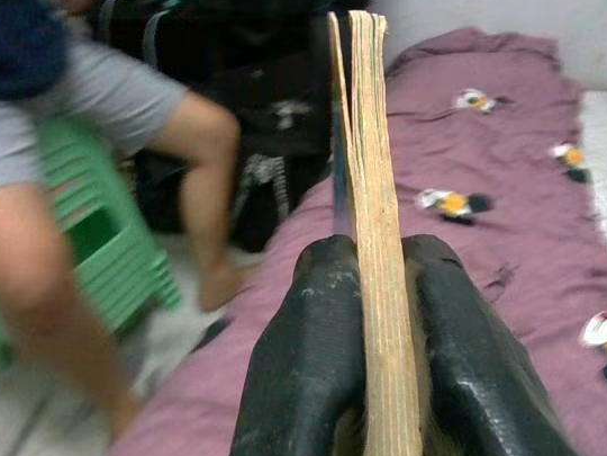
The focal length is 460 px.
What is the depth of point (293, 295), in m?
0.071
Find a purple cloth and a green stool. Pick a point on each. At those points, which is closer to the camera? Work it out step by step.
Purple cloth: pixel (536, 256), depth ~ 64.4 cm
Green stool: pixel (121, 266), depth ~ 98.2 cm
Compare the depths: 64.4 < 98.2
Answer: purple cloth
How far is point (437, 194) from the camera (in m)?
0.797
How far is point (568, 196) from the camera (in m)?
0.778
